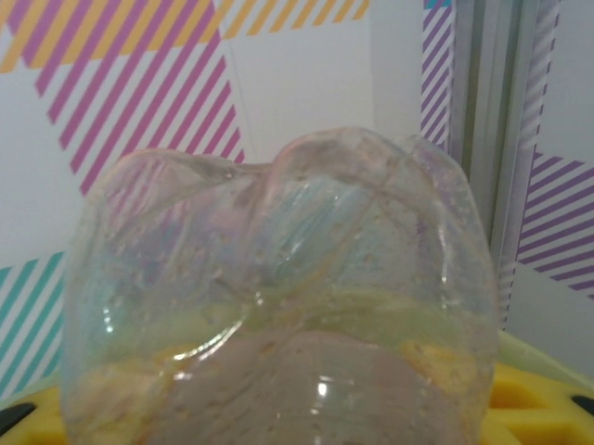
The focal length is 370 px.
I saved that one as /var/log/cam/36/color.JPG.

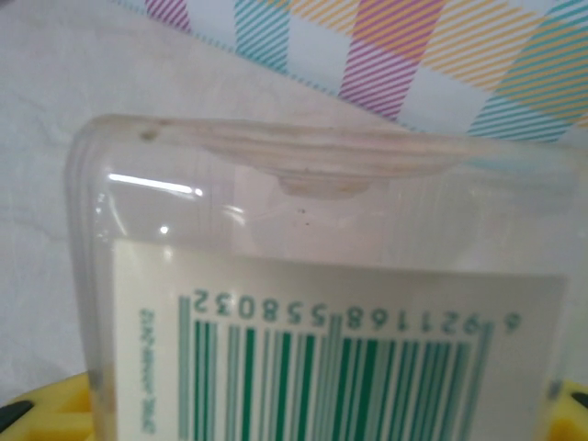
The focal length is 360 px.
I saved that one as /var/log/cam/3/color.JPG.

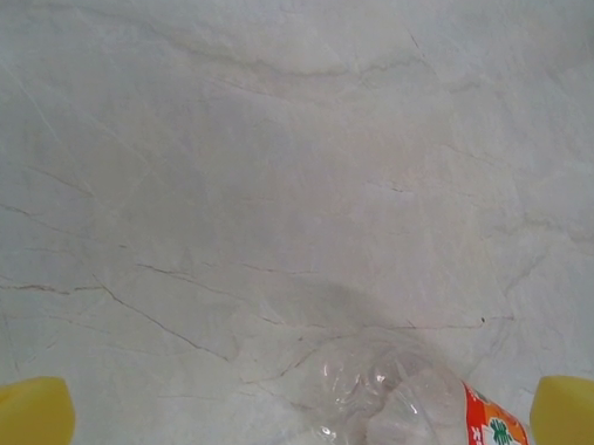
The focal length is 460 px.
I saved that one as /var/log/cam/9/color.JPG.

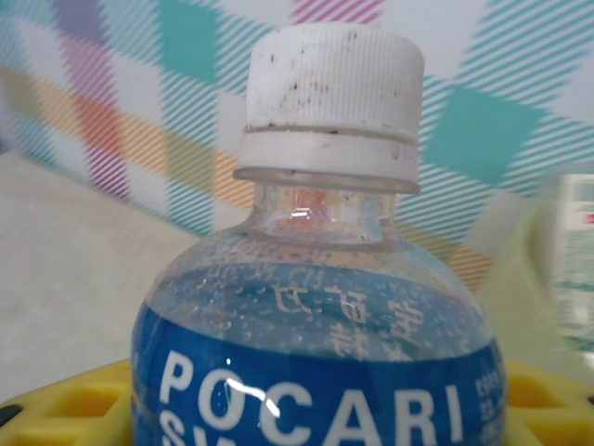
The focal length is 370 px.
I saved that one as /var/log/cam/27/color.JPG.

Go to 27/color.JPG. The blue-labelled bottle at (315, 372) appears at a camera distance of 0.050 metres.
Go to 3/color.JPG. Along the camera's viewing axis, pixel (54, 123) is 0.447 metres out.
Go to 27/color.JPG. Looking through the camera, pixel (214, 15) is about 0.408 metres away.
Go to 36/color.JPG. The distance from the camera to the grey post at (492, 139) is 0.241 metres.
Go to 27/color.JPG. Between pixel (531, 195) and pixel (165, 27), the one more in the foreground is pixel (531, 195).
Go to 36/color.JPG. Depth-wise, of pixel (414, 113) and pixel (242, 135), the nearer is pixel (242, 135).
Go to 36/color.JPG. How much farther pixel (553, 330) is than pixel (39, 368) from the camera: 0.056 metres.
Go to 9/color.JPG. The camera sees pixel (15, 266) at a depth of 0.159 metres.
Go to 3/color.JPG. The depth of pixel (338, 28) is 0.435 metres.
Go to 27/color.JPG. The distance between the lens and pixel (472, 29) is 0.320 metres.
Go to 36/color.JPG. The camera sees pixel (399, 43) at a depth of 0.222 metres.
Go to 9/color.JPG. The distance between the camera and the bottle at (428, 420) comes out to 0.179 metres.
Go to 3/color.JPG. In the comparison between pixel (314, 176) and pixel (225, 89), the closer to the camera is pixel (314, 176).
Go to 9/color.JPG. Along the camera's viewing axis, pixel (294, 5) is 0.260 metres out.
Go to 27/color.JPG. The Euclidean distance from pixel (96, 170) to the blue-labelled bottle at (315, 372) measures 0.716 metres.
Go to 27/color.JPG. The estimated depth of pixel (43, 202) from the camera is 0.607 metres.
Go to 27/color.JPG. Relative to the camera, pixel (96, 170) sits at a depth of 0.657 metres.
